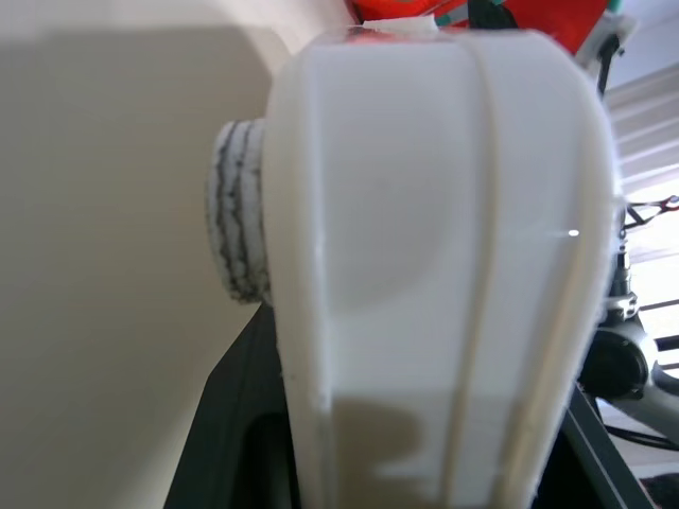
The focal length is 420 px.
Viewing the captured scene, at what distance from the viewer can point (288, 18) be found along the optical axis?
0.20 meters

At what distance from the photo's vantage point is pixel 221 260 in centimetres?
6.1

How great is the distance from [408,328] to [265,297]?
21 millimetres

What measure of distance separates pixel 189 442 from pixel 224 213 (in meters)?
0.03

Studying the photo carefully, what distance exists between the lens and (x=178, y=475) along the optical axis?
0.06 metres

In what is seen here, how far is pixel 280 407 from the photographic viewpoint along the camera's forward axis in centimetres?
6.2

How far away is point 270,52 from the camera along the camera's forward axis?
178 millimetres

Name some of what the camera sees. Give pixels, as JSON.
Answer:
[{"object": "white box", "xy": [446, 264]}]

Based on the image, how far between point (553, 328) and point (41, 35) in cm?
11.2

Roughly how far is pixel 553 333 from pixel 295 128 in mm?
47

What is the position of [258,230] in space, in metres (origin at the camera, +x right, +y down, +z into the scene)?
(-0.012, -0.004, 0.061)

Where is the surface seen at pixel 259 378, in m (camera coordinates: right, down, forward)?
(-0.013, 0.019, 0.066)

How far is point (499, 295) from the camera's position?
0.192ft

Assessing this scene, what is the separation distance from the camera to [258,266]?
61mm

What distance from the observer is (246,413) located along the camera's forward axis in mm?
62
